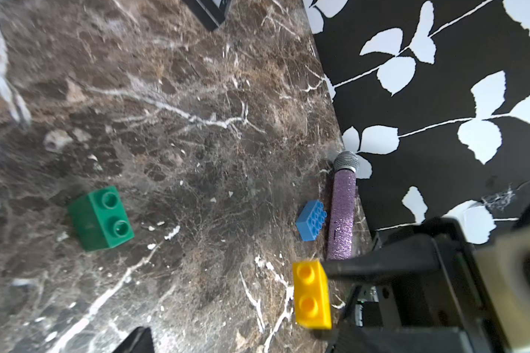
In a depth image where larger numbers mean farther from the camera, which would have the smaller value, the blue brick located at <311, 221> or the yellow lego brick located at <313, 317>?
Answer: the yellow lego brick
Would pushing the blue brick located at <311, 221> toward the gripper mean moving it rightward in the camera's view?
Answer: no
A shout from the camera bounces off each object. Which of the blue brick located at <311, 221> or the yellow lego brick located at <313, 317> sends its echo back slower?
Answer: the blue brick
